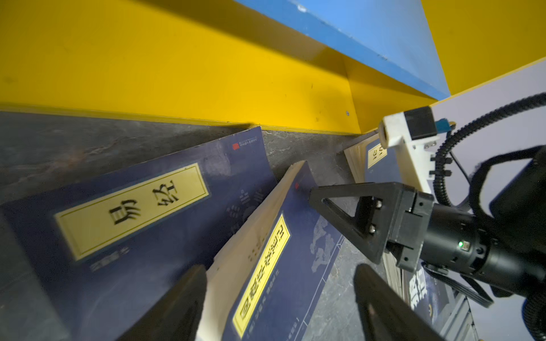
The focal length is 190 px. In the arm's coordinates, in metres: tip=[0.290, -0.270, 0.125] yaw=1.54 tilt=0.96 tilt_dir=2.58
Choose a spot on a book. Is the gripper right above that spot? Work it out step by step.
Book: pixel (268, 272)
Going straight down, the gripper lands at: (221, 263)
Error right in the image ≈ 0.045 m
Error up in the image ≈ -0.011 m
Image right, in the arm's axes = (cos(yaw), sin(yaw)) = (cos(1.54), sin(1.54)) = (0.031, 1.000)
Image up, in the arm's axes = (-sin(yaw), cos(yaw)) = (-1.000, 0.031)
Move = error right × image right + error up × image up = 0.045 × (0.031, 1.000) + (-0.011) × (-1.000, 0.031) = (0.012, 0.045) m
Goal = tip + move = (0.290, -0.270) + (0.012, 0.045) = (0.302, -0.225) m
Length of the move = √(0.012² + 0.045²) = 0.047 m
Lined up (within 0.02 m)? 0.047 ≥ 0.02, so no
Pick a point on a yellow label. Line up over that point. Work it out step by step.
Yellow label: pixel (93, 224)
Going straight down, the gripper lands at: (221, 263)
Error right in the image ≈ -0.081 m
Error up in the image ≈ 0.027 m
Image right, in the arm's axes = (cos(yaw), sin(yaw)) = (cos(1.54), sin(1.54)) = (0.031, 1.000)
Image up, in the arm's axes = (-sin(yaw), cos(yaw)) = (-1.000, 0.031)
Move = error right × image right + error up × image up = -0.081 × (0.031, 1.000) + 0.027 × (-1.000, 0.031) = (-0.030, -0.080) m
Goal = tip + move = (0.290, -0.270) + (-0.030, -0.080) = (0.260, -0.350) m
Length of the move = √((-0.030)² + (-0.080)²) = 0.085 m
Lined up before the move (within 0.02 m)? 0.085 ≥ 0.02, so no
